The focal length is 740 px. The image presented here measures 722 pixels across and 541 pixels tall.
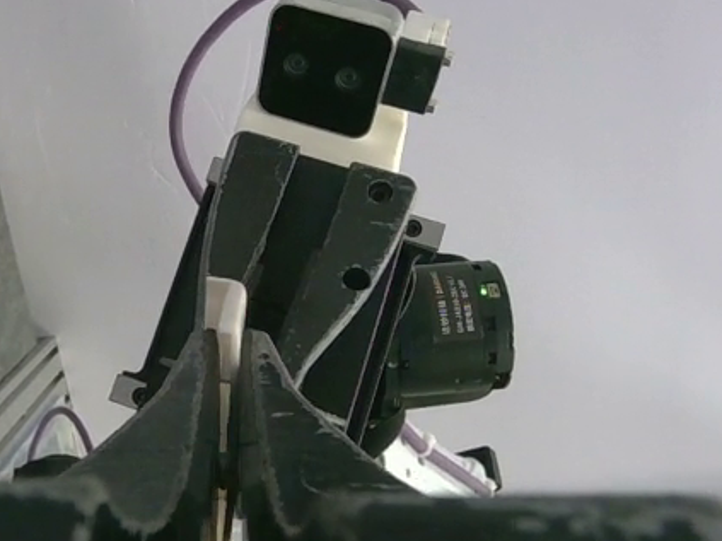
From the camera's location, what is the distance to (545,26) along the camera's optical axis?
73.4 cm

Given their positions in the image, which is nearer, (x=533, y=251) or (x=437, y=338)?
(x=437, y=338)

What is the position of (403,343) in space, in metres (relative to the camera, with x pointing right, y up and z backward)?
(0.016, -0.029, -0.305)

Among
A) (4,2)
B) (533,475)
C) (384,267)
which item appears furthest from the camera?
(533,475)

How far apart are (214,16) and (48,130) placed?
20.9 centimetres

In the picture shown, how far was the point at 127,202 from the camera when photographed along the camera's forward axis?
2.475 feet

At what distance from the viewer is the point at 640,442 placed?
871 mm

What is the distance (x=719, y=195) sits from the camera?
788 millimetres

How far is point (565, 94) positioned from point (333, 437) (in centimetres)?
71.4

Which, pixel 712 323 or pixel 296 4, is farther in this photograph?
pixel 712 323

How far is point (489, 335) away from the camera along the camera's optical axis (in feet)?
1.017

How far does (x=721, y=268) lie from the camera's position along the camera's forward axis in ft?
2.658

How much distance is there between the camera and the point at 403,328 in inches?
12.00

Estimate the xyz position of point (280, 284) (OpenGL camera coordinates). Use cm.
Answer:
(-2.6, -0.4, -22.9)

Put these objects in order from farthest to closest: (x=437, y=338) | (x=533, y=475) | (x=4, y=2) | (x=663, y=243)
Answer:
(x=533, y=475) > (x=663, y=243) > (x=4, y=2) > (x=437, y=338)

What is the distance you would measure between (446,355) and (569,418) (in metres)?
0.597

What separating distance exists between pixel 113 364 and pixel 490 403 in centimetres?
42.0

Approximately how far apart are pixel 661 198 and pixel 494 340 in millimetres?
542

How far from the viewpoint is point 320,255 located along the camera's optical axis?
21.3cm

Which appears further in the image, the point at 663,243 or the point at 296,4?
the point at 663,243

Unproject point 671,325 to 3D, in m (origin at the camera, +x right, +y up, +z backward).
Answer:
(0.316, -0.056, -0.827)

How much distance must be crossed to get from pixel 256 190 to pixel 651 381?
28.42 inches

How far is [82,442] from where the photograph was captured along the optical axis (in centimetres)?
8.7
